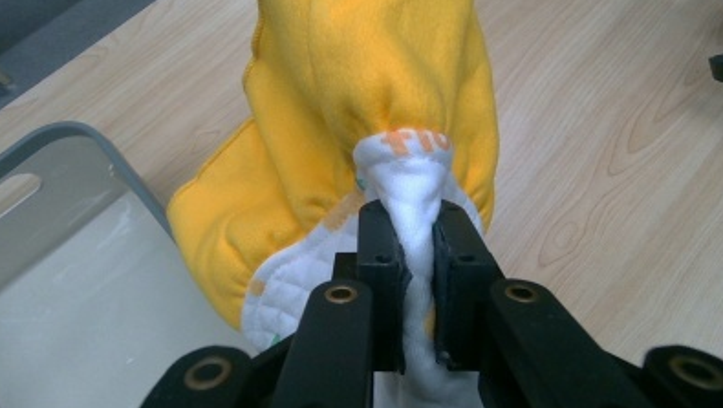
Q1. Compute the depth of the surface at (x=396, y=366) in camera coordinates. Answer in centimetres.
A1. 8.2 centimetres.

Q2. From the surface at (x=138, y=19), how far is the yellow fleece seen at (x=374, y=72), in centimetres?
A2. 43.6 centimetres.

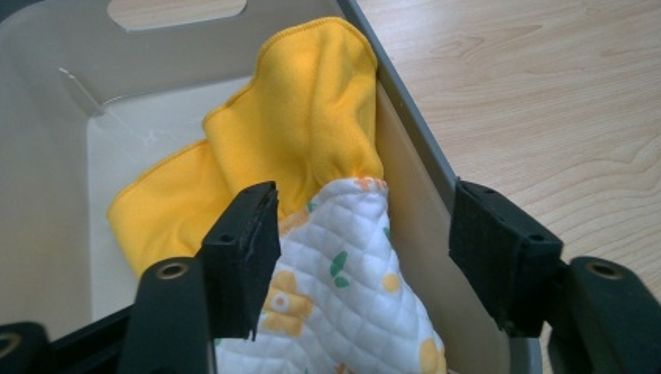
Q3. Compute the depth of the quilted cloth seen at (x=343, y=287) in camera coordinates. Answer in centimetres.
A3. 13.1 centimetres.

Q4. From the quilted cloth seen at (x=343, y=287), how far is the surface at (x=45, y=204), in centimetres?
A4. 16.3 centimetres.

